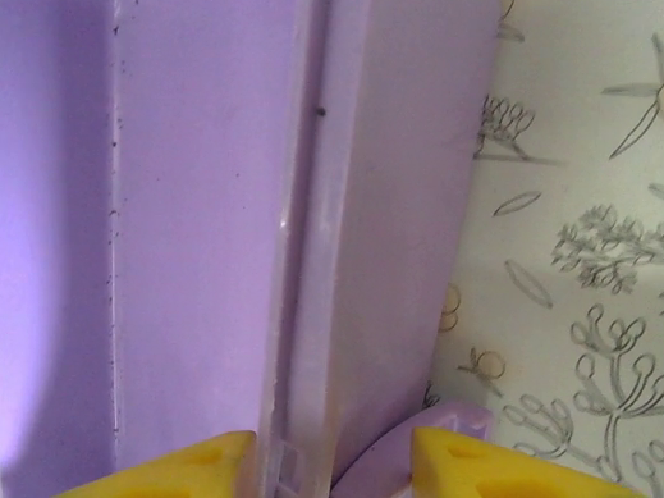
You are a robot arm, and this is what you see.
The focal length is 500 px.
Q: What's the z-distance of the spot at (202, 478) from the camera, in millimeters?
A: 70 millimeters from the camera.
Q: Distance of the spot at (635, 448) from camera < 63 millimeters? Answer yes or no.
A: no
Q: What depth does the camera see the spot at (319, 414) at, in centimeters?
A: I'd say 7.8 centimeters.
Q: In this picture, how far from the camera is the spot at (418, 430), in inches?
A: 3.4 inches or so.
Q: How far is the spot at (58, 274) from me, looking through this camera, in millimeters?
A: The depth is 170 millimeters.
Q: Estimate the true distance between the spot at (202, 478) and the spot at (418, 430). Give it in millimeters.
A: Around 38 millimeters, point to point.
